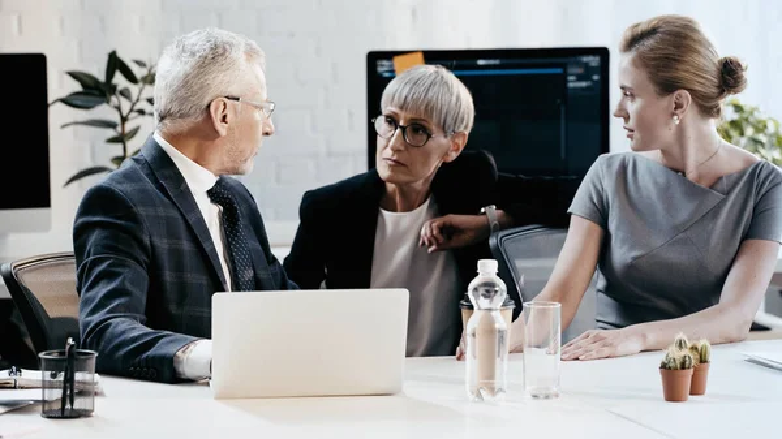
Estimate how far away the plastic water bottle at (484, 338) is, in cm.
276.1
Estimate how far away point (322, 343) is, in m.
2.729
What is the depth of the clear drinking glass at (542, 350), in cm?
278.2
